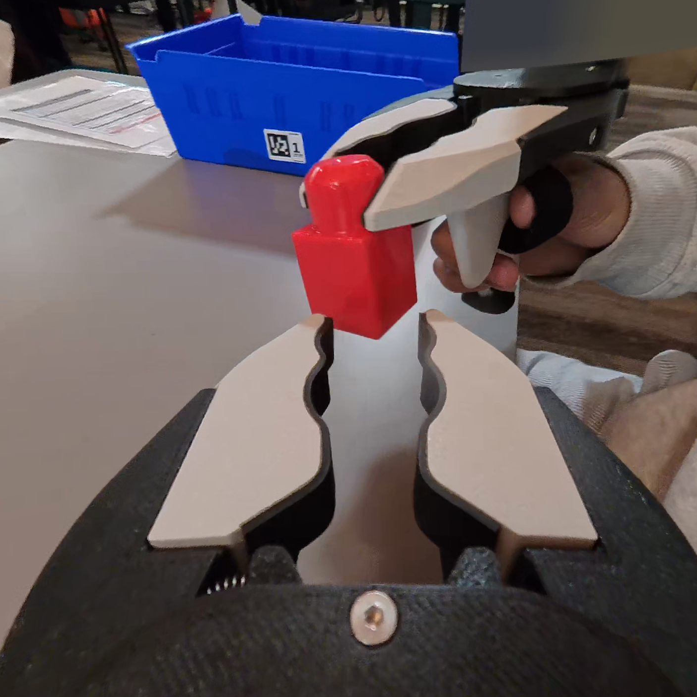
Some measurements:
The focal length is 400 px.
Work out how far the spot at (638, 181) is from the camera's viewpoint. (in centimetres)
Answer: 20
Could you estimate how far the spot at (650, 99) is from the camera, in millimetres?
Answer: 2995
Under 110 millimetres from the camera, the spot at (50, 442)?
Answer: No.
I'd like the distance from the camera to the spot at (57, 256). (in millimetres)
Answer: 333
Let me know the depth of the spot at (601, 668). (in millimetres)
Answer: 43
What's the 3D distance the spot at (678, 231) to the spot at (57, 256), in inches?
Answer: 17
